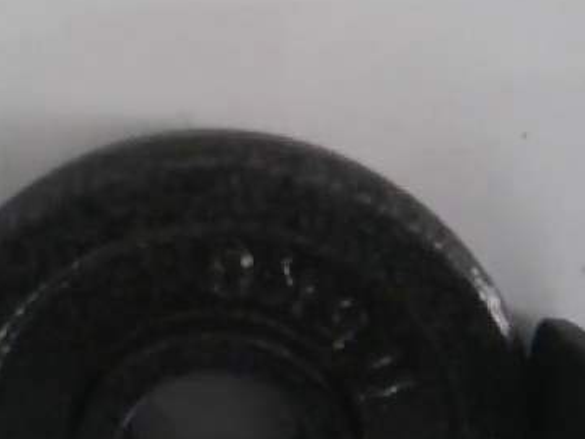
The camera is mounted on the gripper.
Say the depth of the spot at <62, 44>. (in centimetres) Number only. 10
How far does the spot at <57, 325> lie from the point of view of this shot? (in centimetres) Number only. 9
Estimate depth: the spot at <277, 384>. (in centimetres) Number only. 10
